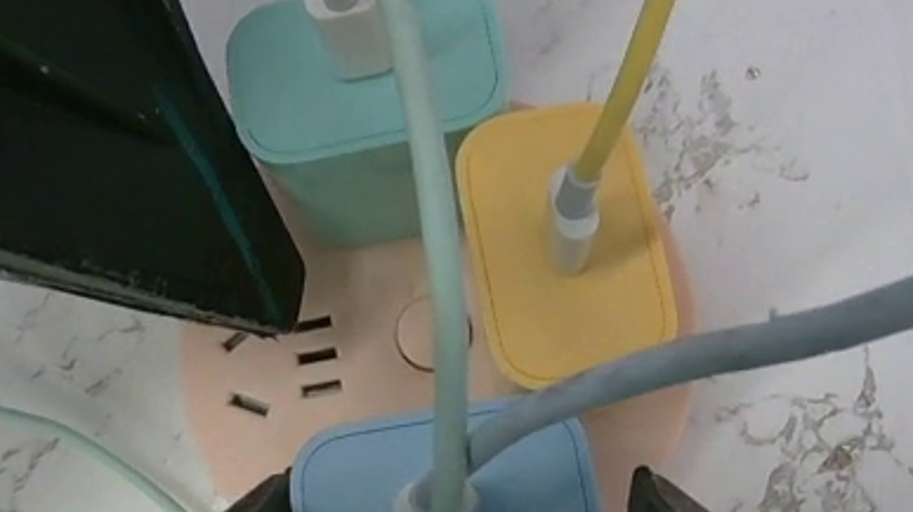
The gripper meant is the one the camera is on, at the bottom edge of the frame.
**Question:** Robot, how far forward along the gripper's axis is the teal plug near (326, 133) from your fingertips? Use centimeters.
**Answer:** 3.7 centimeters

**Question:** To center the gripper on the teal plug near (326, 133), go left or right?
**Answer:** left

